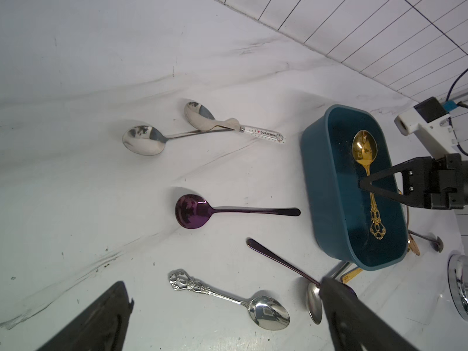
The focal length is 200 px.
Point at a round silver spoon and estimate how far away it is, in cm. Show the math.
Location: (268, 313)
Endpoints: (172, 271), (289, 322)
Size in pixels = sqrt((289 - 172)^2 + (322 - 271)^2) = 128 px
True size: about 16.5 cm
Depth = focal length * true size / size in pixels = 200 * 16.5 / 128 = 25.8 cm
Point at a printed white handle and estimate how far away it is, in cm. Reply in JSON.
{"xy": [272, 135], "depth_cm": 32.5}
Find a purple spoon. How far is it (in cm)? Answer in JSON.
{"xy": [194, 210], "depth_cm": 24.2}
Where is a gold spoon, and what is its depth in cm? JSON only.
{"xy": [365, 150], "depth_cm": 34.5}
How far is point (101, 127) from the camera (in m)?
0.227
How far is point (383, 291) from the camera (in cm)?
38.5
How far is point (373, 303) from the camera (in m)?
0.366
